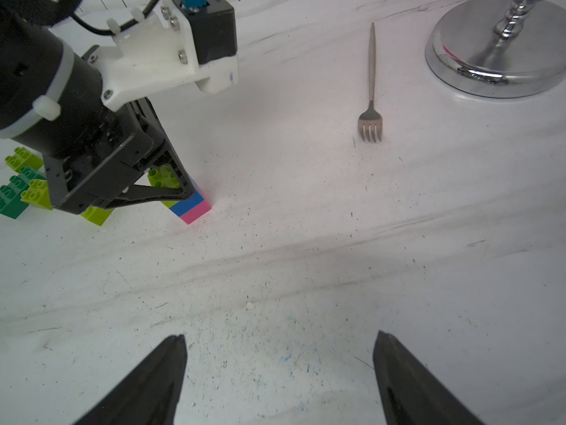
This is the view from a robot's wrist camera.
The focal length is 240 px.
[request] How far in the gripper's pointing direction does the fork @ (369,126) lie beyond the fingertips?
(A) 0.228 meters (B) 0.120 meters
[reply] A
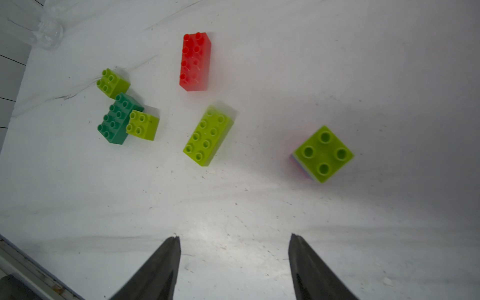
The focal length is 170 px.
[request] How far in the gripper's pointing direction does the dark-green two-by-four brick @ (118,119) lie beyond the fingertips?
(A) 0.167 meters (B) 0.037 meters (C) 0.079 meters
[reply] A
